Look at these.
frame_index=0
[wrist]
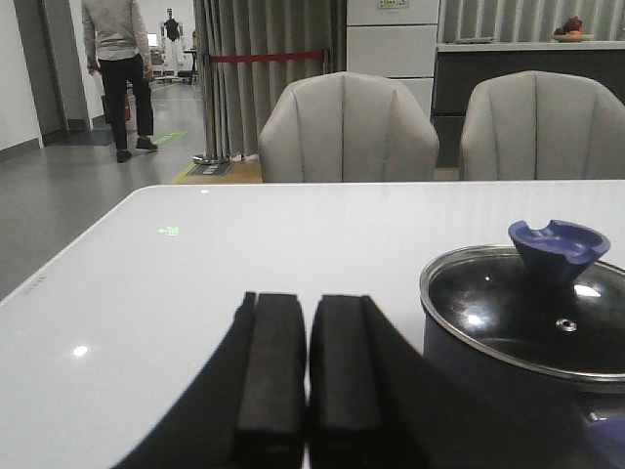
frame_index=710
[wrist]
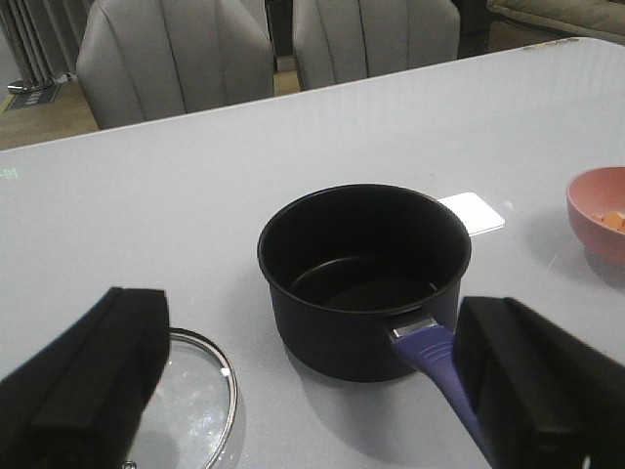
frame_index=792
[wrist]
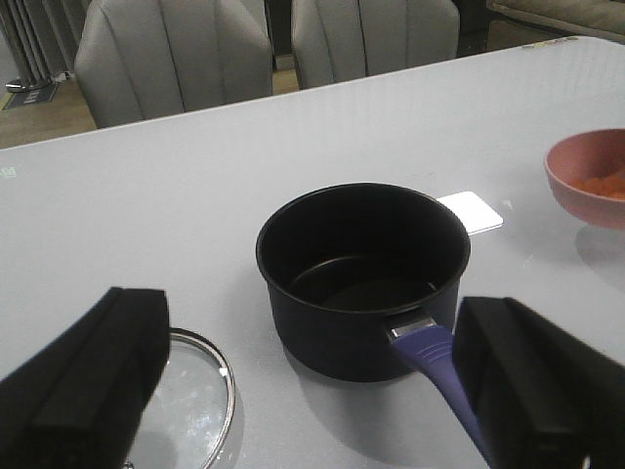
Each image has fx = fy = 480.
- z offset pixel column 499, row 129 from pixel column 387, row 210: 27 centimeters.
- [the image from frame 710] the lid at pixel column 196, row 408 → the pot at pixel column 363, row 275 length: 19 centimeters.
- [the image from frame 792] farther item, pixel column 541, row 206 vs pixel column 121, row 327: Pixel column 541, row 206.
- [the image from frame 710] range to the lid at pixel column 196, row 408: 37 centimeters.
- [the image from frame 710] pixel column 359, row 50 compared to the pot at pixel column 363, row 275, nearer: The pot at pixel column 363, row 275.
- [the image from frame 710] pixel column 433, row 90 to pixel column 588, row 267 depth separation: 42 centimeters.
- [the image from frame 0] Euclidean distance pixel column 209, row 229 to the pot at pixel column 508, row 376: 51 centimeters.
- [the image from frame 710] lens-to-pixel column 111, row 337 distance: 9 centimeters.
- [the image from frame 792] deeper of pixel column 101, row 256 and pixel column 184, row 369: Pixel column 101, row 256.
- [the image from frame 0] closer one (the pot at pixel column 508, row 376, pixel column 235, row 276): The pot at pixel column 508, row 376.
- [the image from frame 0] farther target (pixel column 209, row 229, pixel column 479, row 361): Pixel column 209, row 229.
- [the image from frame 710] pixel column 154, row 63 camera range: 125 centimeters.
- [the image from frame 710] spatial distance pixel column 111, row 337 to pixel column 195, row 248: 46 centimeters.
